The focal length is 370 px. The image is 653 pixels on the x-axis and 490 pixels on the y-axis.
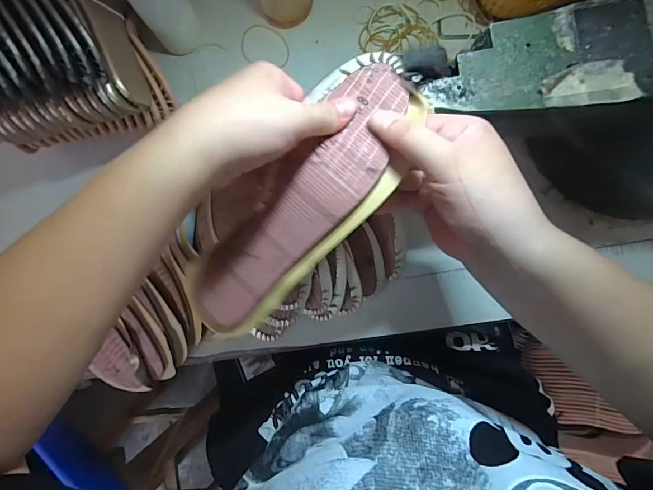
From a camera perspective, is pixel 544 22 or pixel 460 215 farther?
pixel 544 22

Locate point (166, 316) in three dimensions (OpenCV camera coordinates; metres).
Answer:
(-0.186, 0.083, 0.415)

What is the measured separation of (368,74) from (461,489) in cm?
27.1

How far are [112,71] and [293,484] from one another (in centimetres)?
38.0

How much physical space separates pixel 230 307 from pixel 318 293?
0.123 metres

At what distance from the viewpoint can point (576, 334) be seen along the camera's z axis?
0.824 feet

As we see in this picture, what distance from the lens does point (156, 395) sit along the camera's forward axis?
1.090m

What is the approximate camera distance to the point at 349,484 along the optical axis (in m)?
0.217

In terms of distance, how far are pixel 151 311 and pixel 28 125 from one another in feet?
0.739

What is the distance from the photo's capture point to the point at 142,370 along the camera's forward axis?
16.73 inches

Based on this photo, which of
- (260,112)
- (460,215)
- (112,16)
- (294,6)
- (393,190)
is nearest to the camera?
(260,112)

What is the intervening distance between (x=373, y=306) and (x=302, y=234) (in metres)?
0.202

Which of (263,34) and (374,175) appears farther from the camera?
(263,34)

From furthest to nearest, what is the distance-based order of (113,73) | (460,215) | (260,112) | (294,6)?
(294,6), (113,73), (460,215), (260,112)

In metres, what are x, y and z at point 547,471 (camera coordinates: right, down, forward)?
(0.120, 0.125, 0.214)

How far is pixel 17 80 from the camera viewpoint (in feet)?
0.905

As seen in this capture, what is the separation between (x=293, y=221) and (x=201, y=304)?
0.113 m

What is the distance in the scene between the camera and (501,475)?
0.703 ft

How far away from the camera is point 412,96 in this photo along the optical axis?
0.259 m

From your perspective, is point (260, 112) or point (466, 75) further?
point (466, 75)

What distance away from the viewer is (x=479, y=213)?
8.93 inches

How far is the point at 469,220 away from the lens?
23.2cm

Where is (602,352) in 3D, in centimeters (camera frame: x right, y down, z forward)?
(17.3, 6.7, 24.8)
